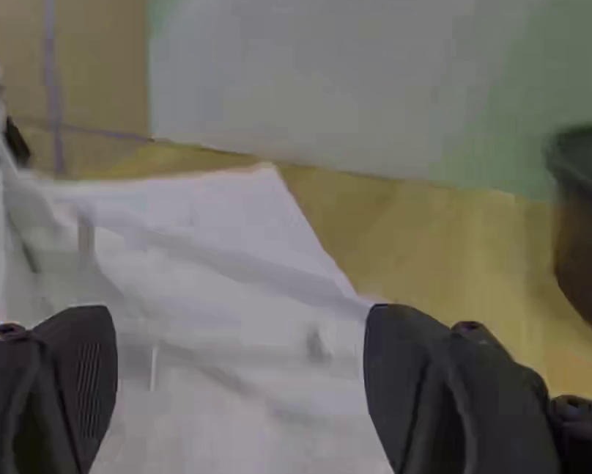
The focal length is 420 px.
Q1. Find which of pixel (357,432) and pixel (334,127) lies farther from the camera.
A1. pixel (334,127)

Q2. Distance between pixel (357,432) and pixel (68,73) please
In centimeters, please.
A2. 108.2 cm

Q3. Pixel (576,260) or pixel (68,73), which one's closer?
A3. pixel (576,260)

Q4. Camera-to-pixel (106,141) range? In centimeters, please.
A4. 97.2 cm

Q5. Could you estimate how much farther pixel (557,263) is from the camera than pixel (121,428)? In centimeters, please.
A5. 11.9 cm

